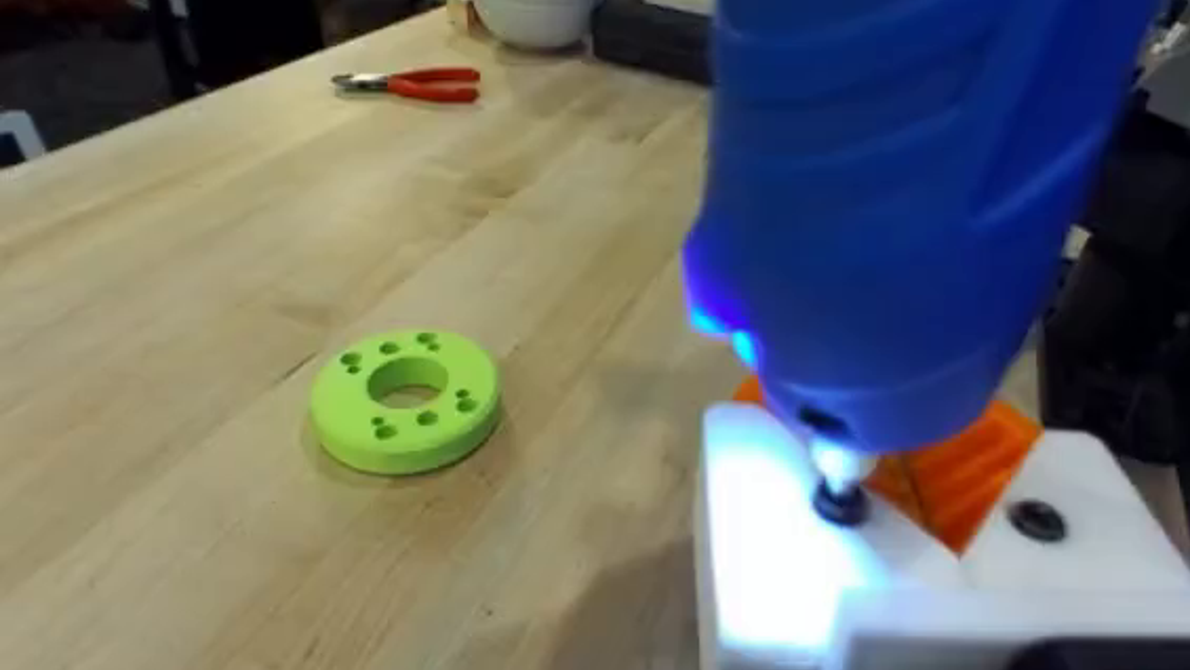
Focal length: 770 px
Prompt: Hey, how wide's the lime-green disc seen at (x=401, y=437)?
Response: 85 mm

